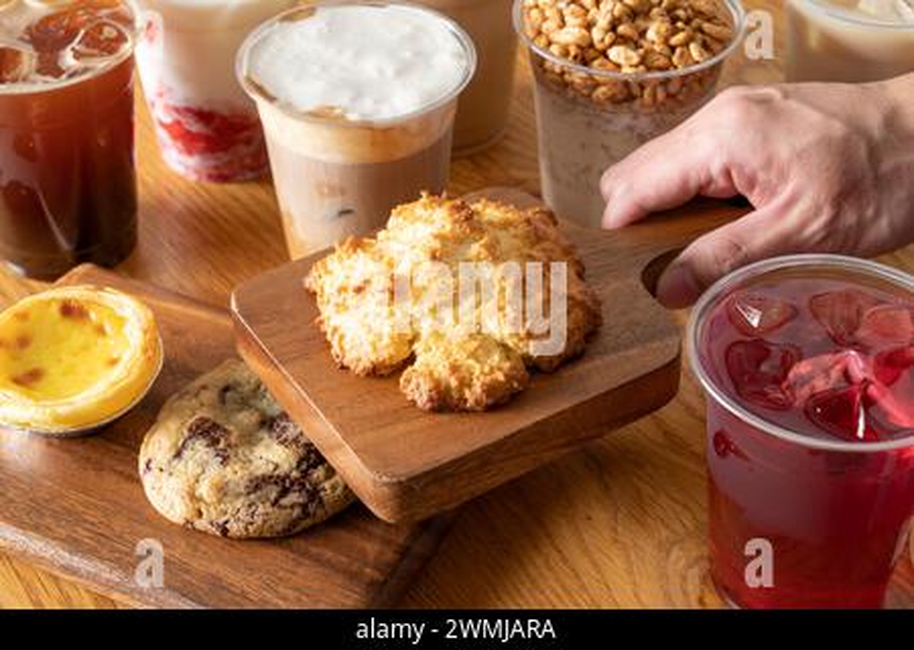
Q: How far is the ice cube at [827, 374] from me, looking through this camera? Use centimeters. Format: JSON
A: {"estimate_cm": 65.7}
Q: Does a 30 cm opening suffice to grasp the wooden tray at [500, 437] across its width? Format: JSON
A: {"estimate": true}
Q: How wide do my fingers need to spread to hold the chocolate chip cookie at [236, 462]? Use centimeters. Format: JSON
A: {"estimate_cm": 6.9}
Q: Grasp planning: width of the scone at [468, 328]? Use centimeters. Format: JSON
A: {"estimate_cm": 9.3}
